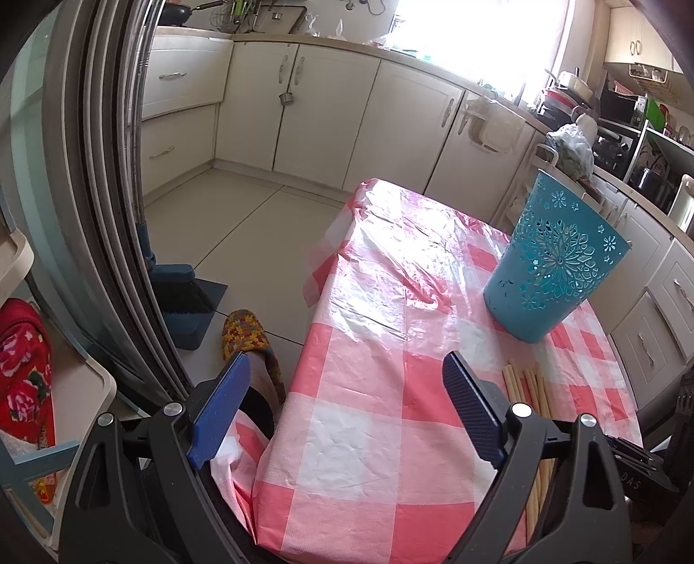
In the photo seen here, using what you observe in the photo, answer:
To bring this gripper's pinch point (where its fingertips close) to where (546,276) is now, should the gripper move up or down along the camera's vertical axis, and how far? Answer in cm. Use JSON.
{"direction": "up", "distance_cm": 4.0}

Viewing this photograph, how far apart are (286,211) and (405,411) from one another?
1.097 m

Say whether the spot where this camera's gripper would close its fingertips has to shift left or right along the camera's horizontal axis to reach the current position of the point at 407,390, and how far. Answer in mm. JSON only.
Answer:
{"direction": "right", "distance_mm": 42}

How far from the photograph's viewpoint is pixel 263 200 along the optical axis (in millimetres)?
1150

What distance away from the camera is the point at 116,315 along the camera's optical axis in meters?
0.222

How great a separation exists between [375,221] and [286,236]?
0.730 metres

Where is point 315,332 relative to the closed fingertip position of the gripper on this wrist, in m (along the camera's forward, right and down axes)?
(0.051, -0.020, 0.000)

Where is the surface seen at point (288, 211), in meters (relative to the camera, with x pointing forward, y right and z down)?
(1.132, -0.247, -0.306)

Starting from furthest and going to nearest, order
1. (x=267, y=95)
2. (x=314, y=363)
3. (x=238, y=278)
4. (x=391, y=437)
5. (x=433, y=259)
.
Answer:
(x=267, y=95)
(x=238, y=278)
(x=433, y=259)
(x=314, y=363)
(x=391, y=437)

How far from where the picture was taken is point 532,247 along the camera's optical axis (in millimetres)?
207

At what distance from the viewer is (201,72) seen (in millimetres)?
745

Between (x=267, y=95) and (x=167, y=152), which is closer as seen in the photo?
(x=167, y=152)

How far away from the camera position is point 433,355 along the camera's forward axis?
0.197m

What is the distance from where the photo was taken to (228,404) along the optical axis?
0.086m

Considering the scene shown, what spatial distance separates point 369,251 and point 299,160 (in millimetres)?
1101

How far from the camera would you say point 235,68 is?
2.932 feet

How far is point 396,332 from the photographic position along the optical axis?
20.5 cm

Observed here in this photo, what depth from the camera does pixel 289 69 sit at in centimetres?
89.0

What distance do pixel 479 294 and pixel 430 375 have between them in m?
0.147

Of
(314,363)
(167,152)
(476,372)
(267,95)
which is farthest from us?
(267,95)

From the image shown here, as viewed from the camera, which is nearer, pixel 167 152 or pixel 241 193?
pixel 167 152

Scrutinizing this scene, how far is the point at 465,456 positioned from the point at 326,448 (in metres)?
0.093

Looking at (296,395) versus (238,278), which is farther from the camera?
(238,278)

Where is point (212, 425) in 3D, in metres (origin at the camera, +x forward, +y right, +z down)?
(0.071, -0.043, 0.047)

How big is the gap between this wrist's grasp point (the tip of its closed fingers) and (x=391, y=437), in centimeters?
6.5

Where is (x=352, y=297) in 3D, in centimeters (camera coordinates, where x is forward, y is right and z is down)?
(22.0, 0.6, 1.3)

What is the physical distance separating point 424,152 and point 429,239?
2.962 feet
